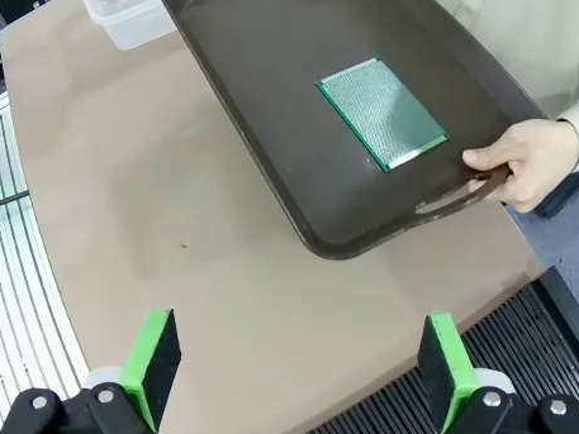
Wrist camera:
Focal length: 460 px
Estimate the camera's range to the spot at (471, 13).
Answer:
The camera is 53.0 centimetres from the spot at (471, 13).
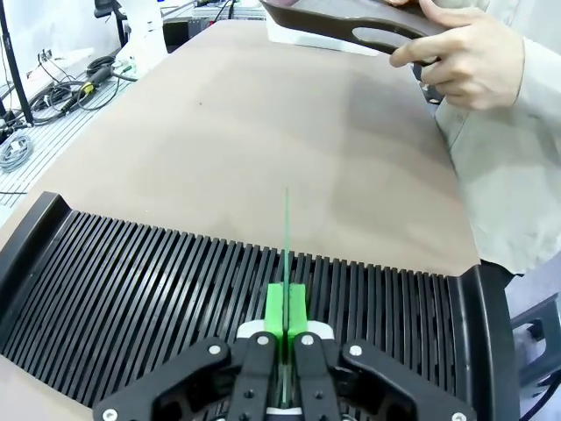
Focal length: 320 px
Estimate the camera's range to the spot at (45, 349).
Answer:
The camera is 19.8 centimetres from the spot at (45, 349).
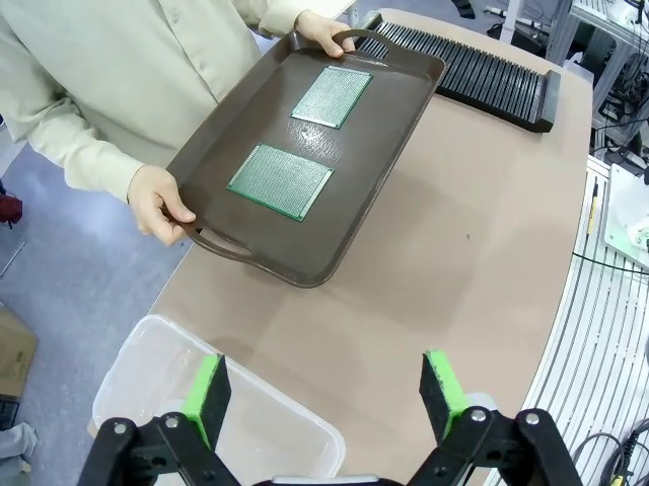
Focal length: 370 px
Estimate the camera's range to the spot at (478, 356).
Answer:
The camera is 48.7 centimetres from the spot at (478, 356).
